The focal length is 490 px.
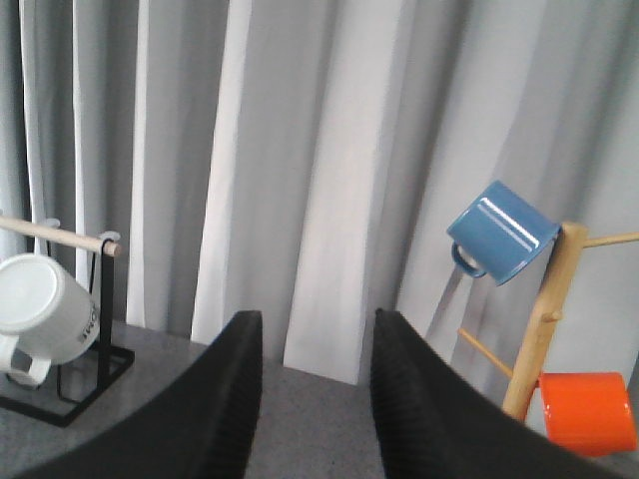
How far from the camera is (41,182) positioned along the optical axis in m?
0.689

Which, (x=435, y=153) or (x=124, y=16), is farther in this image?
(x=124, y=16)

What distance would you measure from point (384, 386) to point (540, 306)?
0.388 metres

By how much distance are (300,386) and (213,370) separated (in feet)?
1.890

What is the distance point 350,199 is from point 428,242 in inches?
4.16

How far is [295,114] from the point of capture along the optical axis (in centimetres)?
60.5

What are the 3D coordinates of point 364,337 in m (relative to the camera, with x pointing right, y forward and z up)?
(0.064, 0.647, -0.145)

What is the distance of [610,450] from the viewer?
0.430 metres

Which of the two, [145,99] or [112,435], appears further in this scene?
[145,99]

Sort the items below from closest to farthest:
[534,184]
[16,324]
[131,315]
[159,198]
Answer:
[16,324] < [534,184] < [159,198] < [131,315]

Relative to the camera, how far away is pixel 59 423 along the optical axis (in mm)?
507

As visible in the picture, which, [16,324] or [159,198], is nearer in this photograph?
[16,324]

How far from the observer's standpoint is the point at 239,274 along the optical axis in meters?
0.664

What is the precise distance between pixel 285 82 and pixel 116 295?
15.77 inches

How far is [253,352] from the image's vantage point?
0.092m

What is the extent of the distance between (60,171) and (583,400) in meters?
0.696

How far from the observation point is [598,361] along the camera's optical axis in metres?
0.561

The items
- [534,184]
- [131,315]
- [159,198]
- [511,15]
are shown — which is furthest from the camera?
[131,315]

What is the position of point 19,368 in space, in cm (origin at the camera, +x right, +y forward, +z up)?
(-29.4, 49.2, -14.0)

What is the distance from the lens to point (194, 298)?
72.4cm

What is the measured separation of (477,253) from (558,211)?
0.641 ft

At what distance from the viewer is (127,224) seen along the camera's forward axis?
28.01 inches

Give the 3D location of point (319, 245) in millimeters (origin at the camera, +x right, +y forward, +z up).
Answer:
(4, 620, -23)
